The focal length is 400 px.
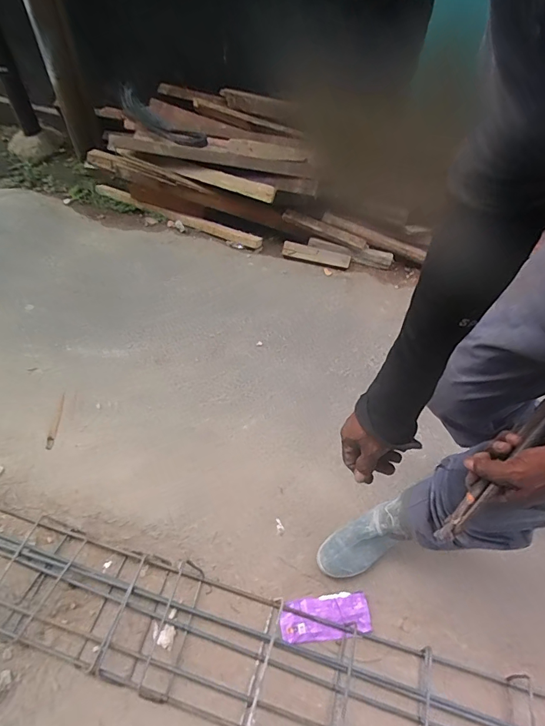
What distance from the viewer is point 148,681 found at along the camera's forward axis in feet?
2.589

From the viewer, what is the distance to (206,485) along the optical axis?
1.040 meters

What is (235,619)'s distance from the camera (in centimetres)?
87.2

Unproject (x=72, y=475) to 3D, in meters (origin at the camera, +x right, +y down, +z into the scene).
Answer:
(-0.522, 0.295, 1.032)

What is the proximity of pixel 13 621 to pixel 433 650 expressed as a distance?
892mm

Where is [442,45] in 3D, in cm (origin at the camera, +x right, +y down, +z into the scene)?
(52.5, -98.0, 124.0)

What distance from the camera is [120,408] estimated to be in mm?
1160

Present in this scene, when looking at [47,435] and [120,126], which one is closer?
[47,435]

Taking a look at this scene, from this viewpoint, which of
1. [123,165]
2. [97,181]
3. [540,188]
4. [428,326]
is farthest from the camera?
[97,181]

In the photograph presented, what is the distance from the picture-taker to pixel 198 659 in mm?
824

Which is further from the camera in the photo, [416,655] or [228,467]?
[228,467]

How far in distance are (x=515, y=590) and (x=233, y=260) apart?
131.4 centimetres

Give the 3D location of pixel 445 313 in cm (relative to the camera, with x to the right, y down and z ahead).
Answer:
(19.0, -5.4, 44.0)

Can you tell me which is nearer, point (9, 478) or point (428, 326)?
point (428, 326)

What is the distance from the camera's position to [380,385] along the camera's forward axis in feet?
1.612

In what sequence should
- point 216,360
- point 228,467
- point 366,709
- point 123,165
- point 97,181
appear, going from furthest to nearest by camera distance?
point 97,181 > point 123,165 > point 216,360 > point 228,467 > point 366,709

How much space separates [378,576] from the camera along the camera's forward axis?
928 mm

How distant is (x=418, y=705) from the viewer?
2.613 feet

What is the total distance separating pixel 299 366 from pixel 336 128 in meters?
0.830

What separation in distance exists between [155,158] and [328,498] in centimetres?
139.2

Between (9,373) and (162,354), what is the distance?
0.450 meters

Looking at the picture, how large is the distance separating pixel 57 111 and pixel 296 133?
1.362 m

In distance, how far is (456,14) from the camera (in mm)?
1198
